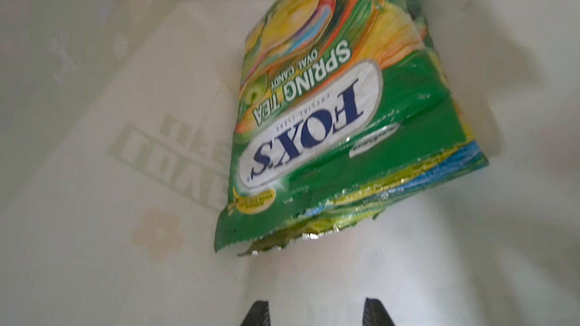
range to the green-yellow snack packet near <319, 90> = 6.2 in
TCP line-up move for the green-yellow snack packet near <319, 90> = right 0.2 in, then up 1.6 in
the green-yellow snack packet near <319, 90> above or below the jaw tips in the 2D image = above
